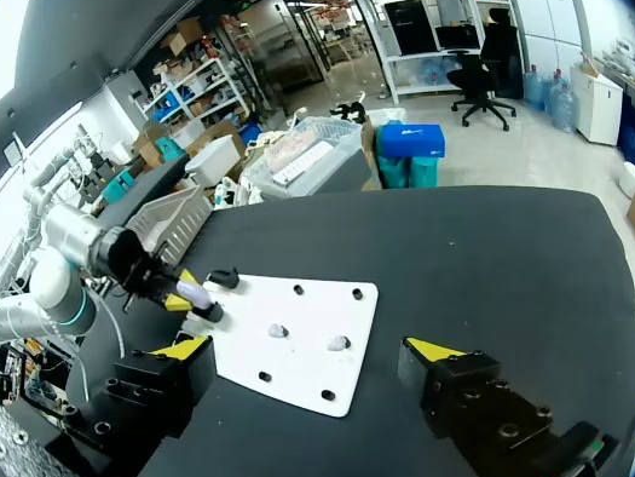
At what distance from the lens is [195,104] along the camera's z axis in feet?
10.81

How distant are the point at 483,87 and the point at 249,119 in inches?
116.02

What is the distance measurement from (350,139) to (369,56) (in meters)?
4.88

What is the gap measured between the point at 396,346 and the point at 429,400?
190 mm

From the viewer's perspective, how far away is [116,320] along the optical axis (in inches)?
18.72

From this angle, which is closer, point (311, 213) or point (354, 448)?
point (354, 448)

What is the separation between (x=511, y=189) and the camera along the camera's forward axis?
315mm

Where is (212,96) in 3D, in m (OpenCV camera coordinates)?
(-1.592, -2.213, 3.254)

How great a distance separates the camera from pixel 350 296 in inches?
11.76

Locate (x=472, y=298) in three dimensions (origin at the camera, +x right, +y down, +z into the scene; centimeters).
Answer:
(17.3, 6.5, 24.2)

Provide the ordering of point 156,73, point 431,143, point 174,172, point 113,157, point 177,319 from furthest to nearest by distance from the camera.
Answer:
point 113,157, point 156,73, point 174,172, point 431,143, point 177,319

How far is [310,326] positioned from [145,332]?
1.193 ft

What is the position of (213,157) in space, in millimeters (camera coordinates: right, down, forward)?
(-752, -593, 1686)

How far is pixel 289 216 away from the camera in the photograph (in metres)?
0.47

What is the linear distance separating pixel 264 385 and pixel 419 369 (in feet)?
0.77

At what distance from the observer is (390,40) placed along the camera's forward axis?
6.965 feet

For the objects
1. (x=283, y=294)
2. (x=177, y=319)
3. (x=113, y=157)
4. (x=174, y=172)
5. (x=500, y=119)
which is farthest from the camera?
(x=113, y=157)

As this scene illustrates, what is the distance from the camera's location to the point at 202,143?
8.346 ft

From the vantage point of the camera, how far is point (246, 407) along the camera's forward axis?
24.6cm

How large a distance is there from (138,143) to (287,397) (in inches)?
156.66

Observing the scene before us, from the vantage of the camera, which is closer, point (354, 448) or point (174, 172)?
point (354, 448)

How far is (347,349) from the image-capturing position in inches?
10.01

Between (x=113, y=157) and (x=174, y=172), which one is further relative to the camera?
(x=113, y=157)
